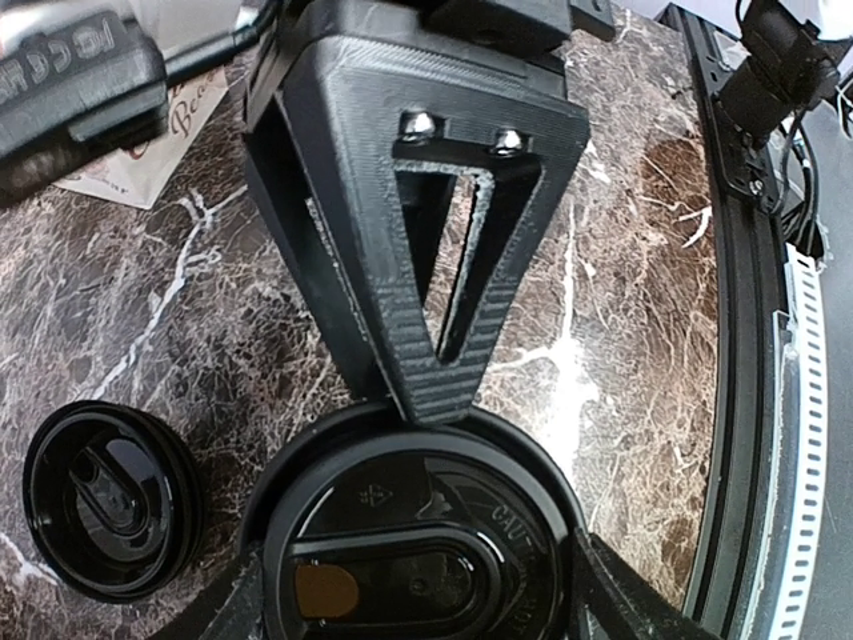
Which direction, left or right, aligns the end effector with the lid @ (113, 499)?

Left

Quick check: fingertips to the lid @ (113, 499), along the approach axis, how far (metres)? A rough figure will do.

About 0.05 m

